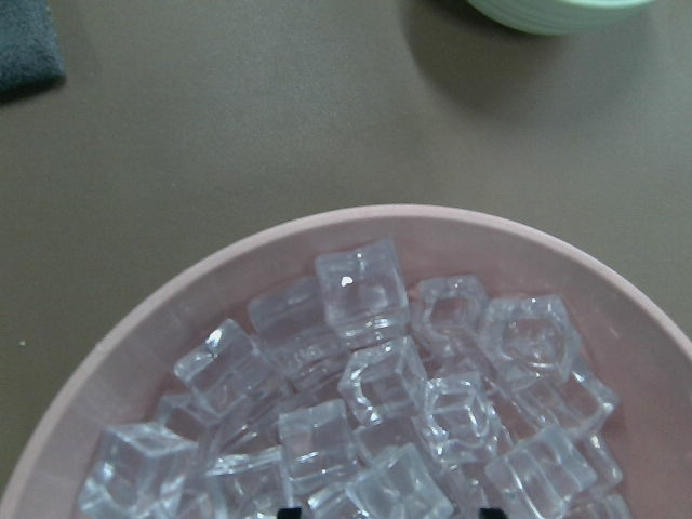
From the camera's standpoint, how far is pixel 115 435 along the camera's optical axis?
13.6cm

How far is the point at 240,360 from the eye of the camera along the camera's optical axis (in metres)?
0.16

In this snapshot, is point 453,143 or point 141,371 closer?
point 141,371

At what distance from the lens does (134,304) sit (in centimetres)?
21.5

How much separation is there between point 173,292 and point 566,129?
8.42 inches

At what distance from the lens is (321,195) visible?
232 mm

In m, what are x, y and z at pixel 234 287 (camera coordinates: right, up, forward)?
(-0.031, -0.008, 0.137)

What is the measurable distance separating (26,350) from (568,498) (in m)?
0.21

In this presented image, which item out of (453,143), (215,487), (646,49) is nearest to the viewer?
(215,487)

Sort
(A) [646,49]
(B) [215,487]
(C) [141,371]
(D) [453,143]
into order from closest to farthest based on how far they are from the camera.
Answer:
(C) [141,371]
(B) [215,487]
(D) [453,143]
(A) [646,49]

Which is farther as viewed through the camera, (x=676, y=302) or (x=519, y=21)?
(x=676, y=302)

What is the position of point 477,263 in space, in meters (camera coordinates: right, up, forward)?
(0.040, -0.002, 0.154)

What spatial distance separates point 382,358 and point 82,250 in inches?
5.54

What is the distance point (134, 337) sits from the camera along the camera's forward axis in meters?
0.12

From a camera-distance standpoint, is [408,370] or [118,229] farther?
[118,229]

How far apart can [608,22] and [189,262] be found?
20.8 centimetres

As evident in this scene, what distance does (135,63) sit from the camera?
0.758 feet

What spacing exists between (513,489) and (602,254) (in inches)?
5.27

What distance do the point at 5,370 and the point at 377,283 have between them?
163 mm

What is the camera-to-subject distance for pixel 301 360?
162 millimetres

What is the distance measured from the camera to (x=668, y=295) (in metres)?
0.25

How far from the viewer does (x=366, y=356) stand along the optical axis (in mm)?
162

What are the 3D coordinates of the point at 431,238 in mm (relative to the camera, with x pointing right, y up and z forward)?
(24, 6, 145)
